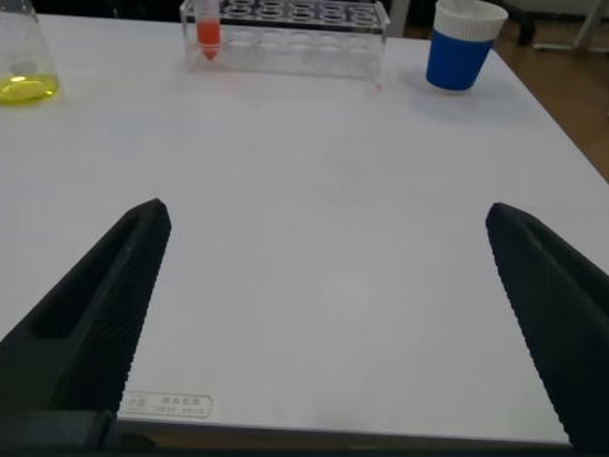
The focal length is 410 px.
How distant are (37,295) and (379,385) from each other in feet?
0.724

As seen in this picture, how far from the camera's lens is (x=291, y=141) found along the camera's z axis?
1.339 feet

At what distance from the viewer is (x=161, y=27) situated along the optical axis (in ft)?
1.983

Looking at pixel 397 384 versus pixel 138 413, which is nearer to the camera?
pixel 138 413

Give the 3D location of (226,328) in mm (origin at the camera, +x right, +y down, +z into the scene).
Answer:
(-48, 61, 252)

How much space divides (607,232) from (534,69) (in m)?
2.590

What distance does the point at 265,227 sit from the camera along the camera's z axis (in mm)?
319

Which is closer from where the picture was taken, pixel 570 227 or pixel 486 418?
pixel 486 418

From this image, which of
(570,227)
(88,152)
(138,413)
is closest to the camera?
(138,413)

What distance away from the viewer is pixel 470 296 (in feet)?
0.928

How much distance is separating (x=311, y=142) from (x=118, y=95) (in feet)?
0.743

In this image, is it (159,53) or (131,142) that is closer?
(131,142)

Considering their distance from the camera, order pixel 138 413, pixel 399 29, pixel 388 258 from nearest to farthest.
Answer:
pixel 138 413
pixel 388 258
pixel 399 29

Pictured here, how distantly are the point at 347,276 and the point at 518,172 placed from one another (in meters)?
0.222

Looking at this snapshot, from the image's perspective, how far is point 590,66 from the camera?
8.399 ft

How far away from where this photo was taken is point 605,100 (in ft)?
7.254

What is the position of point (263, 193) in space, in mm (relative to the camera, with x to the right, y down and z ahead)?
(-35, -29, 348)

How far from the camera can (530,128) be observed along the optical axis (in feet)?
1.506

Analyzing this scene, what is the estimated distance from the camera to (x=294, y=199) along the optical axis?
1.133 ft

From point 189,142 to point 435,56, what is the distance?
0.307m

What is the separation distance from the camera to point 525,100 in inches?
19.97

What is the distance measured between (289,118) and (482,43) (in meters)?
0.230

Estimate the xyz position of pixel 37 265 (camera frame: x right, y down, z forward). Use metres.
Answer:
(-0.183, 0.026, 0.277)
